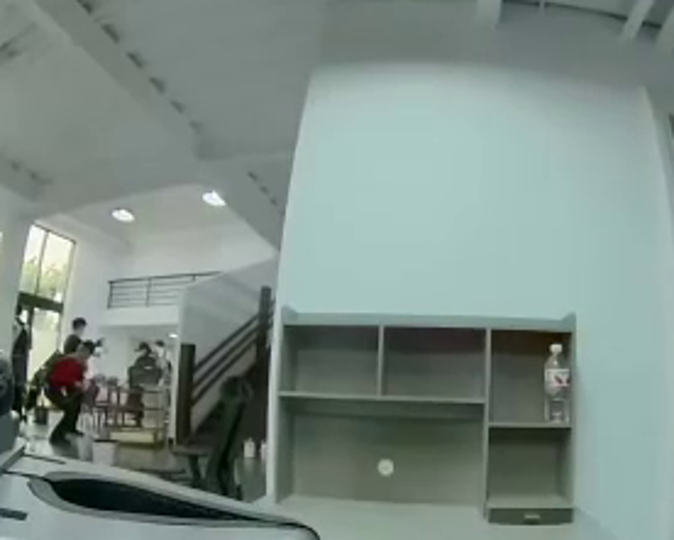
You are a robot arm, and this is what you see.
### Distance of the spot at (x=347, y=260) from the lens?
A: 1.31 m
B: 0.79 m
A: 1.31 m

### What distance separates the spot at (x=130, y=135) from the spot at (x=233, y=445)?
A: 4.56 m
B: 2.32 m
B: 2.32 m

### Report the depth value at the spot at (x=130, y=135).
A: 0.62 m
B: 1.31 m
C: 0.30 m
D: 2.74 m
D: 2.74 m

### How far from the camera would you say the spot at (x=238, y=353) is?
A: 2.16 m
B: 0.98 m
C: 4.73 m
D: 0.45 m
C: 4.73 m

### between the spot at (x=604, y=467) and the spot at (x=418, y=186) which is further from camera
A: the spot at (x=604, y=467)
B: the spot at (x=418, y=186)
B: the spot at (x=418, y=186)

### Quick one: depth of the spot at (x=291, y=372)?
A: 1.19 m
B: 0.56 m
A: 1.19 m

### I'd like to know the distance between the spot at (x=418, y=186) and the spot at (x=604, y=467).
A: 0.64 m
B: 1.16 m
B: 1.16 m

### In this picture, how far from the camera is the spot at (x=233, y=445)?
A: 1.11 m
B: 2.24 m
B: 2.24 m

